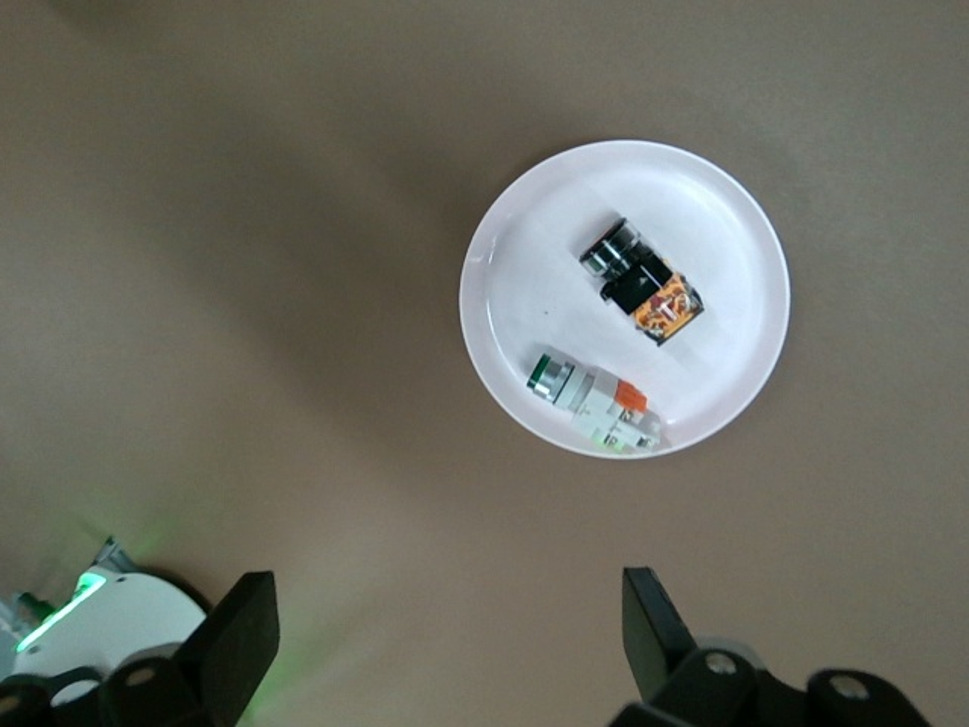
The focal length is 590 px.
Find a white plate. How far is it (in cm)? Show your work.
Pixel: (530, 299)
Edge pixels: (461, 299), (789, 299)
Span in the image = 789 − 461 = 328 px
Actual span ≈ 18.6 cm
Depth = focal length × actual span / span in the image = 590 × 18.6 / 328 = 33.5 cm
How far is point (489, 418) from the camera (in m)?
0.40
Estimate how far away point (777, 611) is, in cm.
38.4
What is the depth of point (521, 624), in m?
0.44
